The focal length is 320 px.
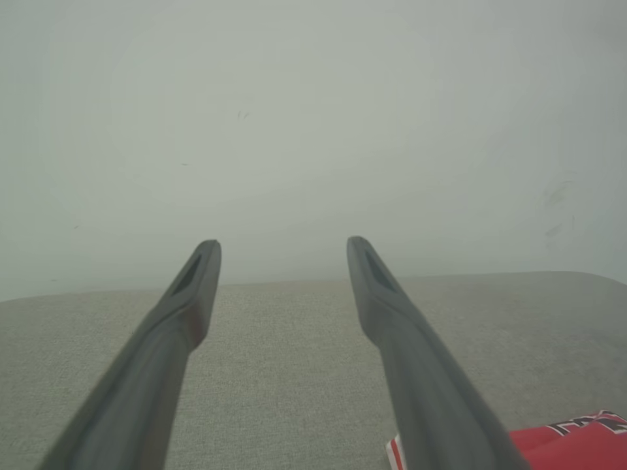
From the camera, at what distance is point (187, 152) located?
1.878 feet

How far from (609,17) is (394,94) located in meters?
0.49

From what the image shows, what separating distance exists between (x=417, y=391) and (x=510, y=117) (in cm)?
76.8

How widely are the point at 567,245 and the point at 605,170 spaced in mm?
195

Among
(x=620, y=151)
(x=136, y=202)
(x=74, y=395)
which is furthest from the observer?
(x=620, y=151)

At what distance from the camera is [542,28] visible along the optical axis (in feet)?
2.00

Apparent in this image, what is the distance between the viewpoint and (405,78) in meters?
0.60

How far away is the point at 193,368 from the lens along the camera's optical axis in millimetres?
318

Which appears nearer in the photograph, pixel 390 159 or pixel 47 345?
pixel 47 345

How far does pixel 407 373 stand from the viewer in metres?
0.07

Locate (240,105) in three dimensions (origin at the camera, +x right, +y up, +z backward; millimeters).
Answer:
(-129, 233, -561)

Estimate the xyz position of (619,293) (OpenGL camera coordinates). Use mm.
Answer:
(512, -98, -538)

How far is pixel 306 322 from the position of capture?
40.0 centimetres

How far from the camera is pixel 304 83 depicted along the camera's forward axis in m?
0.57

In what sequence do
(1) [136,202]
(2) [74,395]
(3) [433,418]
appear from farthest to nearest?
(1) [136,202] > (2) [74,395] > (3) [433,418]

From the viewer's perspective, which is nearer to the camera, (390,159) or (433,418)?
(433,418)

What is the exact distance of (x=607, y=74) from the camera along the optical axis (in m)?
0.67

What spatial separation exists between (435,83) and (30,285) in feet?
2.94

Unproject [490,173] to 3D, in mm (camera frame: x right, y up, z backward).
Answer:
(385, 134, -704)

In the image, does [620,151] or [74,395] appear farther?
[620,151]

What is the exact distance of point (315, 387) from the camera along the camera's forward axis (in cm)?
30.6

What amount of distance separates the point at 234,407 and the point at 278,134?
1.511 feet

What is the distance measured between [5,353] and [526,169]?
93.6 centimetres
